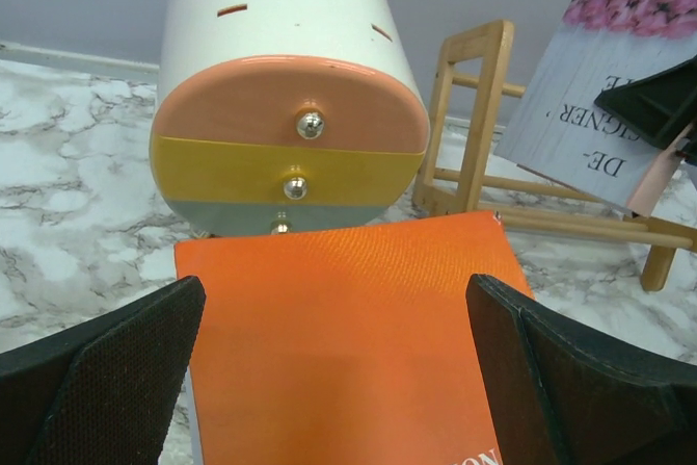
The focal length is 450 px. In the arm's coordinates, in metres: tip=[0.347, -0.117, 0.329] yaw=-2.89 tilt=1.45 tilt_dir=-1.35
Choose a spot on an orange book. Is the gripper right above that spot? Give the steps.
Orange book: at (334, 379)
Going straight down, the gripper lands at: (305, 333)
Gap right in the image: about 0.014 m
Gap up in the image: about -0.018 m
Image right, in the arm's axes = (cos(yaw), sin(yaw)) = (cos(-2.89), sin(-2.89)) = (-0.969, -0.249)
Image up, in the arm's axes = (-sin(yaw), cos(yaw)) = (0.249, -0.969)
Move = gap right * image right + gap up * image up = 0.014 * (-0.969, -0.249) + (-0.018) * (0.249, -0.969) = (-0.018, 0.014) m
Target = tip + move = (0.347, -0.117) + (-0.018, 0.014) = (0.329, -0.103) m
Distance to move = sqrt((-0.018)^2 + 0.014^2) = 0.023 m
Lined up (within 0.02 m)? 0.023 >= 0.02, so no
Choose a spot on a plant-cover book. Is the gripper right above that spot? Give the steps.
Plant-cover book: at (644, 19)
Going straight down, the gripper lands at: (305, 333)
Gap right in the image: about 0.264 m
Gap up in the image: about 0.281 m
Image right, in the arm's axes = (cos(yaw), sin(yaw)) = (cos(-2.89), sin(-2.89)) = (-0.969, -0.249)
Image up, in the arm's axes = (-sin(yaw), cos(yaw)) = (0.249, -0.969)
Move = gap right * image right + gap up * image up = 0.264 * (-0.969, -0.249) + 0.281 * (0.249, -0.969) = (-0.186, -0.338) m
Target = tip + move = (0.347, -0.117) + (-0.186, -0.338) = (0.161, -0.455) m
Distance to move = sqrt((-0.186)^2 + (-0.338)^2) = 0.386 m
Lined up (within 0.02 m)? 0.386 >= 0.02, so no
